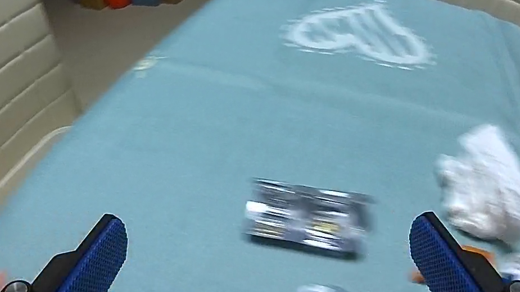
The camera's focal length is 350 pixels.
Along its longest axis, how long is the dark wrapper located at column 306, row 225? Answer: 3 in
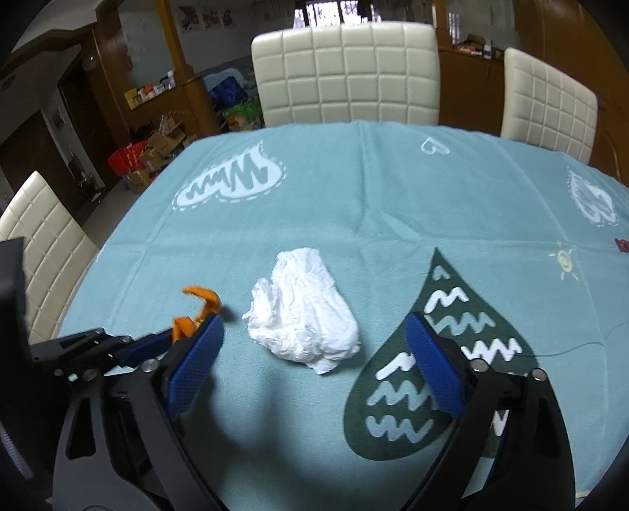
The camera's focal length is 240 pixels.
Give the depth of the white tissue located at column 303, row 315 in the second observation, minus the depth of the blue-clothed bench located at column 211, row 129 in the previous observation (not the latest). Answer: -6 in
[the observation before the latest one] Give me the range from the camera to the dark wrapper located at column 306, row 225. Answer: 8 in
